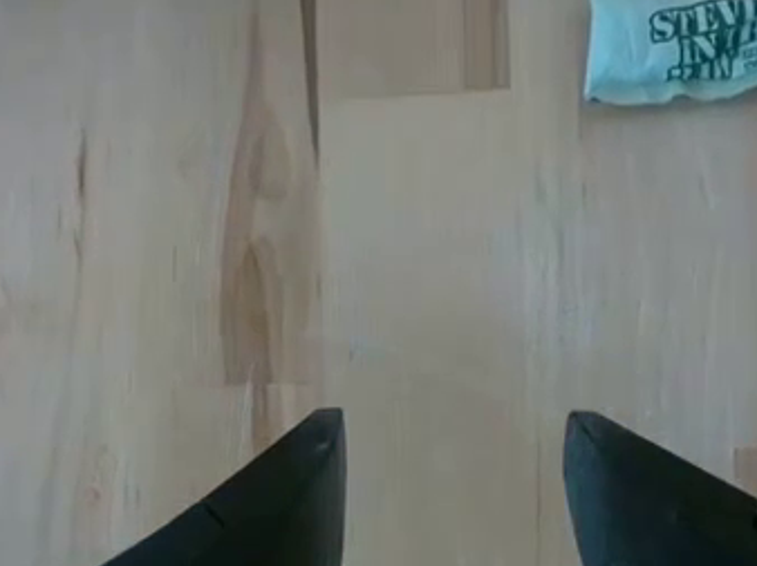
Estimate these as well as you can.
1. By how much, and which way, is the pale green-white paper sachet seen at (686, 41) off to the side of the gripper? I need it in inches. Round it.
2 inches right.
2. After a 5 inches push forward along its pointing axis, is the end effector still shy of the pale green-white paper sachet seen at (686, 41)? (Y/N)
N.
